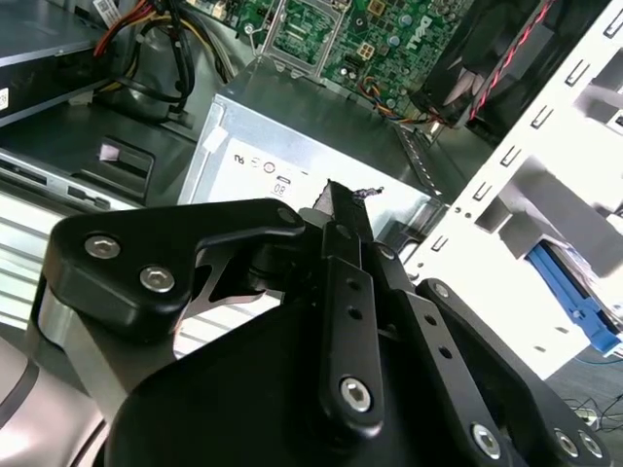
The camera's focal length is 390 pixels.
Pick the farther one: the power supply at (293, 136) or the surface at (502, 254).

the surface at (502, 254)

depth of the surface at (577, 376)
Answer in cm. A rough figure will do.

174 cm

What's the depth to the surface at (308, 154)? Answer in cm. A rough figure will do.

21 cm

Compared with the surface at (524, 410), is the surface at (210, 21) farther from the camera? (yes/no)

yes

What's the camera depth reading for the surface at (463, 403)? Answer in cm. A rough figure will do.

7 cm

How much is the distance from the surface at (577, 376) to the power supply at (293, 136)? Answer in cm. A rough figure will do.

209 cm

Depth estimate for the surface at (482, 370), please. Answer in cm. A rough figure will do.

10 cm

